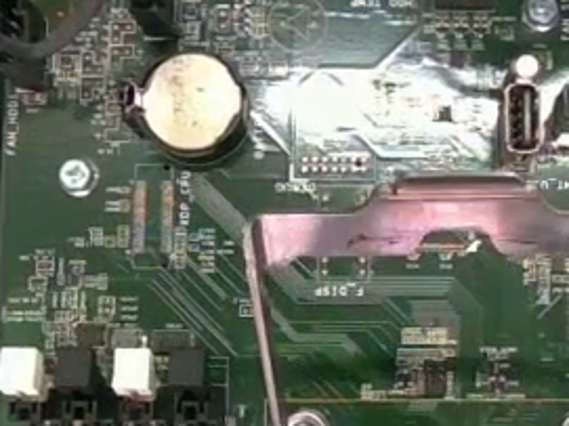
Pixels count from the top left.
Give me the depth of the cpu cover @ (454, 215). Use cm. -> 17
Range to the spot at pixel (26, 3)? Use cm. -> 18
Figure out the depth difference between the spot at pixel (106, 9) and the closer spot at pixel (521, 418)
Use cm. -> 3
Can you estimate how far the spot at pixel (399, 296) is from the cpu cover @ (454, 215)? Use cm. -> 2
Let me know the depth of the spot at pixel (328, 330). Use cm. -> 17
Less than 7 cm from the camera: is that where the spot at pixel (290, 382) is? Reply YES or NO. -> NO
